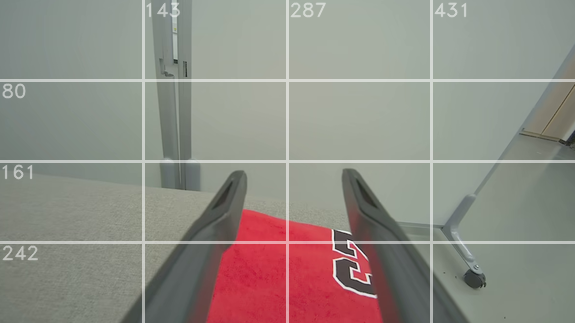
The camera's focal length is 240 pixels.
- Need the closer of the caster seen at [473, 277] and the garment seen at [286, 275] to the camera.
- the garment
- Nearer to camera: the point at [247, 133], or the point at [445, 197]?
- the point at [247, 133]
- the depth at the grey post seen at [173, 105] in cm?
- 59.3 centimeters
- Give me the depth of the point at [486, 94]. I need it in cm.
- 64.8 centimeters
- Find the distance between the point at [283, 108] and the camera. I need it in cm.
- 62.7 centimeters
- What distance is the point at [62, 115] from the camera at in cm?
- 57.6 centimeters
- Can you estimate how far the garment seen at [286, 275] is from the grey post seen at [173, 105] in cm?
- 52.4 centimeters
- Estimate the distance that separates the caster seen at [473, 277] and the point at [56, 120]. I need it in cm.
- 135.8 centimeters
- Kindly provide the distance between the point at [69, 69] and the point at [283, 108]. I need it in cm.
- 50.4 centimeters
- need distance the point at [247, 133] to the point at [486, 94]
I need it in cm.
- 66.5 centimeters
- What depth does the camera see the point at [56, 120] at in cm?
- 58.1 centimeters
